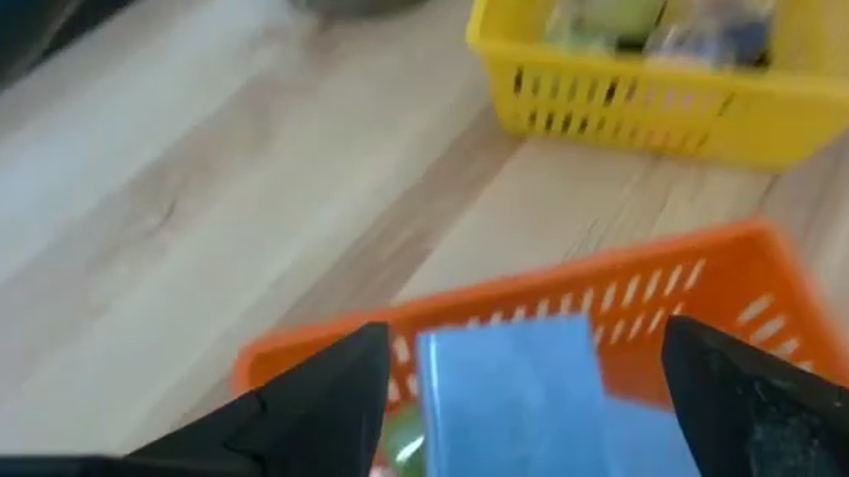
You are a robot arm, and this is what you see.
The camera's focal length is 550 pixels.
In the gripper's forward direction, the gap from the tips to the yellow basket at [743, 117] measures 11 centimetres.
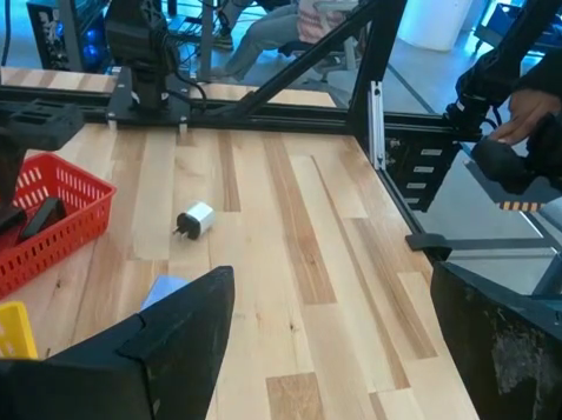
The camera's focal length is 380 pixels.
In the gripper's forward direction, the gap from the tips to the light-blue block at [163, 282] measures 22 centimetres.
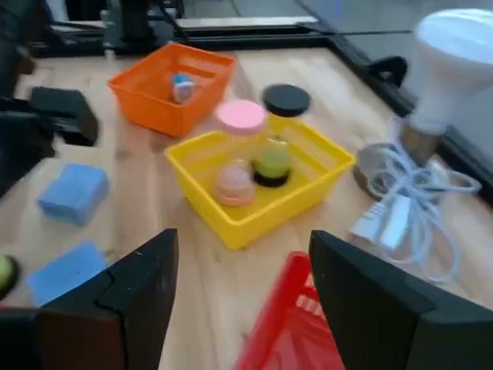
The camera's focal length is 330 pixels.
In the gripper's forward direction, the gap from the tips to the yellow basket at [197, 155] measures 23 centimetres.
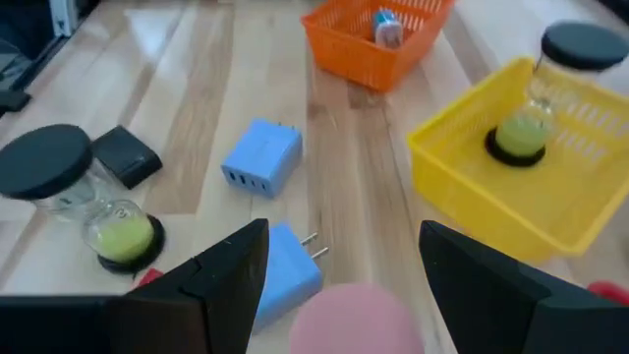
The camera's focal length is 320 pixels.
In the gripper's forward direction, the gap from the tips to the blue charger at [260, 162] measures 14 centimetres.
